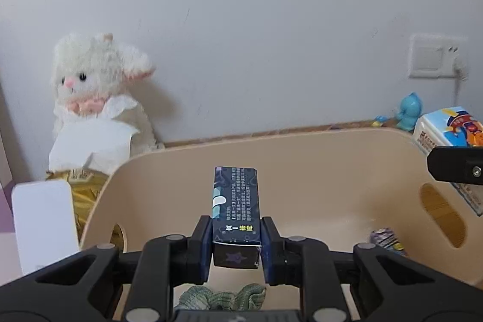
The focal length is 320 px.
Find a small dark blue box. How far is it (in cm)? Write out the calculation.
Position in the image: (237, 206)
Edges: (212, 218), (260, 218)
Apparent size = 260 - 212 = 48 px
Physical size ≈ 2.1 cm
Distance = focal length × physical size / apparent size = 320 × 2.1 / 48 = 14.0 cm
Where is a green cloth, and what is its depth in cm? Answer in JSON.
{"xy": [224, 298], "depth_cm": 23.8}
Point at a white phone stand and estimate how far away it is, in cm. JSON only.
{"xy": [42, 223], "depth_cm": 24.0}
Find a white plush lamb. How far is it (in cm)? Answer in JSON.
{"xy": [95, 98], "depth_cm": 40.2}
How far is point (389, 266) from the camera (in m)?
0.08
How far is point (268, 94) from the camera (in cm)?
55.7
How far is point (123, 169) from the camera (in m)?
0.28
